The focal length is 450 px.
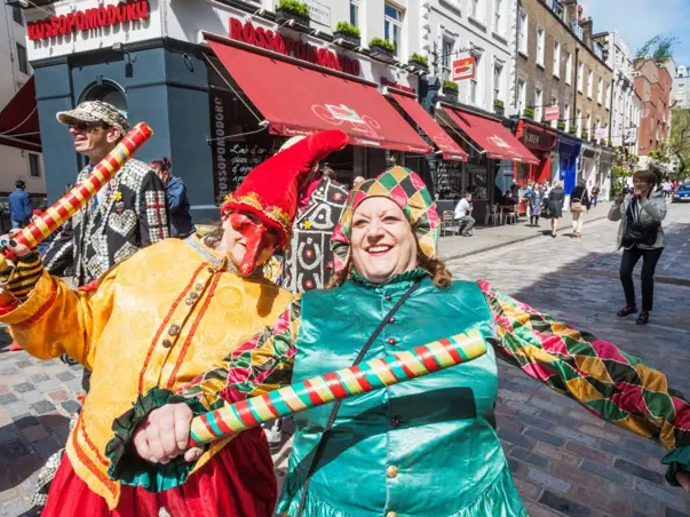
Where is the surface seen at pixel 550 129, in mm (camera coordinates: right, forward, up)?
(11167, 24260, 6978)

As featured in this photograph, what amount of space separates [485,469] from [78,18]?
37.2 ft

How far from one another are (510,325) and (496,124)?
20005 millimetres

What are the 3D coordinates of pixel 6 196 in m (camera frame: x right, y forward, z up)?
(-11.77, 15.73, 2.17)

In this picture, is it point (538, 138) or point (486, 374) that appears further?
point (538, 138)

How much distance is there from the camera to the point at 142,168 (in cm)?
253

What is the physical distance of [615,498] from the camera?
2.63 meters

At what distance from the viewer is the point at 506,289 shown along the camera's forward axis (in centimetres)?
743

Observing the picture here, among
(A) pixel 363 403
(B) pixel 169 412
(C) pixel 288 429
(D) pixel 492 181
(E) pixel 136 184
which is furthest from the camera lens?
(D) pixel 492 181

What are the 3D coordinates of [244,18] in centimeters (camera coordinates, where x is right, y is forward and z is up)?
(-226, 1010, 538)

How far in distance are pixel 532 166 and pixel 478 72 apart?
820 centimetres

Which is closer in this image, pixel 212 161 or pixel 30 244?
pixel 30 244

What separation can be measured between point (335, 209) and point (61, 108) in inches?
358

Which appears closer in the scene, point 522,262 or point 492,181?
point 522,262

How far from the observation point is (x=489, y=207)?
65.3 ft

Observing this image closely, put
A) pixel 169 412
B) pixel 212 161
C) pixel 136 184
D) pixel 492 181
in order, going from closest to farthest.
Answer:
pixel 169 412 → pixel 136 184 → pixel 212 161 → pixel 492 181

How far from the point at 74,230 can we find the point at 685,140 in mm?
72995

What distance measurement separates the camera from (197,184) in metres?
9.40

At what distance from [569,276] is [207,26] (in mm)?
8936

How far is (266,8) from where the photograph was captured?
34.1ft

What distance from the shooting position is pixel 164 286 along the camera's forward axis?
1702 millimetres

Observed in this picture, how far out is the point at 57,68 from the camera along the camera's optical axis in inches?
384

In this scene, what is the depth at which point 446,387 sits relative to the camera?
1.36 m
